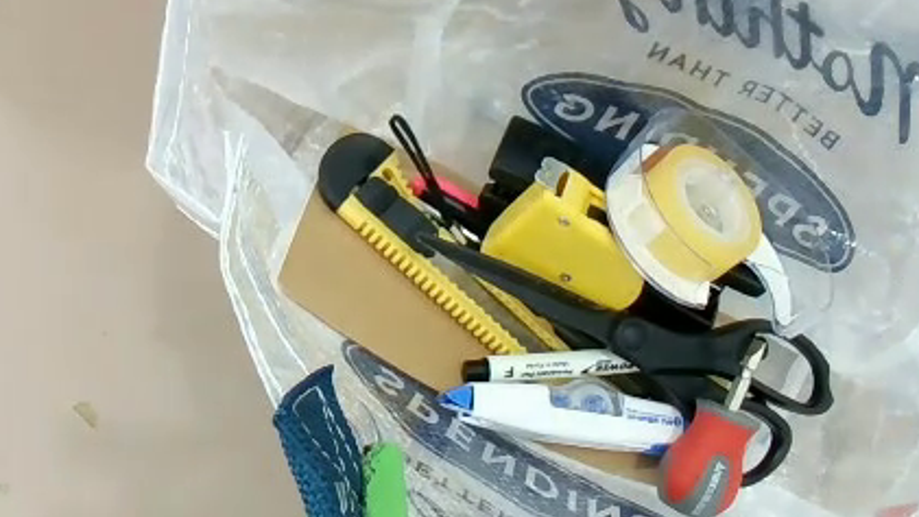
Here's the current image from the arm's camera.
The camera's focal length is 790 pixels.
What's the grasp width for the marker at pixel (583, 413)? ~0.016 m
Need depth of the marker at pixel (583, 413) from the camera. ~0.222 m
